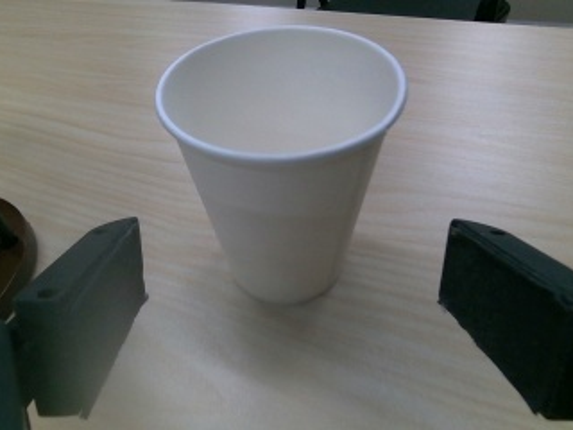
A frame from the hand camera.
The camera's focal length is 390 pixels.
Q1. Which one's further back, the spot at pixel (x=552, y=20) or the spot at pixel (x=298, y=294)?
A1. the spot at pixel (x=552, y=20)

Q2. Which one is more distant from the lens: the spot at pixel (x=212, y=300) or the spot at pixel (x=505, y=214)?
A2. the spot at pixel (x=505, y=214)

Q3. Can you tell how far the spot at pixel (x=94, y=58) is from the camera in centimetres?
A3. 33.2 centimetres

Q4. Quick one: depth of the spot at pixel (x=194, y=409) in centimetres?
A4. 13.6 centimetres

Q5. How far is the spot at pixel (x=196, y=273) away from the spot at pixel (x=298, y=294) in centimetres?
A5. 5.0 centimetres

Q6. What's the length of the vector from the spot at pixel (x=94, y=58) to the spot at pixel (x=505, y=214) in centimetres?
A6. 33.8 centimetres

